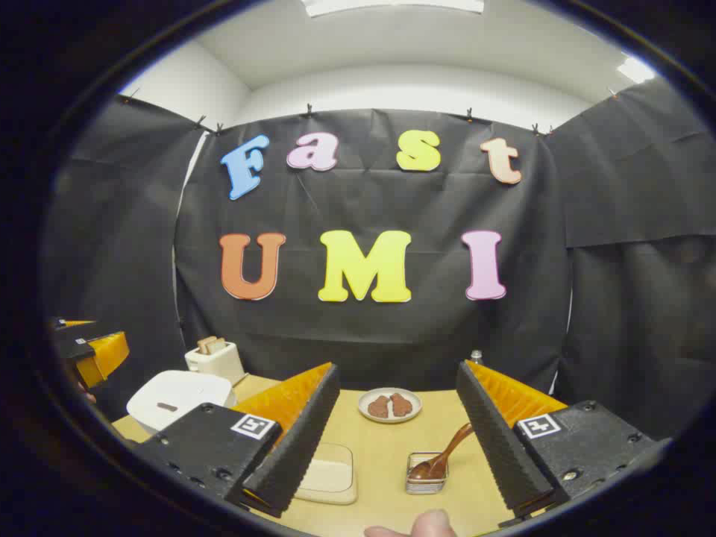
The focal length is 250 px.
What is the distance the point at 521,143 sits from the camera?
3.044 feet

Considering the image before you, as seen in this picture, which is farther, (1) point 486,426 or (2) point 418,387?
(2) point 418,387

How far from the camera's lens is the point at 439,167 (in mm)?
967

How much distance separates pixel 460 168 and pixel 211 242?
1.200m

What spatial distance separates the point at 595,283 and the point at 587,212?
0.376m

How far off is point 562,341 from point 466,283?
24.63 inches

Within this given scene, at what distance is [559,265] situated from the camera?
2.680ft

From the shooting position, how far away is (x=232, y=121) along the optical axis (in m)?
1.001

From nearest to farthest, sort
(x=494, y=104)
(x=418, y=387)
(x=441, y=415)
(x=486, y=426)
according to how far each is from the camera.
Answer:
(x=486, y=426) < (x=441, y=415) < (x=418, y=387) < (x=494, y=104)

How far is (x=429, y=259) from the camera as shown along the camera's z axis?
92.5 centimetres

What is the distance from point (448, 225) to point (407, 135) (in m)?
0.568

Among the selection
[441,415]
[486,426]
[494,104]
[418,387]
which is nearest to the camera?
[486,426]

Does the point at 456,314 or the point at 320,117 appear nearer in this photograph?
the point at 456,314

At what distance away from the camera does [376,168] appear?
3.261ft

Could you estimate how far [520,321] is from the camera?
0.833 m

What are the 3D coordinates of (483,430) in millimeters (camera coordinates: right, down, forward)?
(53, 86, 74)

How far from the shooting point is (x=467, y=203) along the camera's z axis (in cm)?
93.2

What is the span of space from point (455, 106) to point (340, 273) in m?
1.258

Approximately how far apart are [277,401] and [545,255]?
3.816ft

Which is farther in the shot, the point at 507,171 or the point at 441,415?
the point at 507,171

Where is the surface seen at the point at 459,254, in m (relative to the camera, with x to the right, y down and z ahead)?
(0.410, -0.065, 0.909)

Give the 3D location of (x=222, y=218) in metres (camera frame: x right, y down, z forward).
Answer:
(-0.634, -0.259, 0.956)

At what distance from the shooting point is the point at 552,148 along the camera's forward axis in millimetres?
860
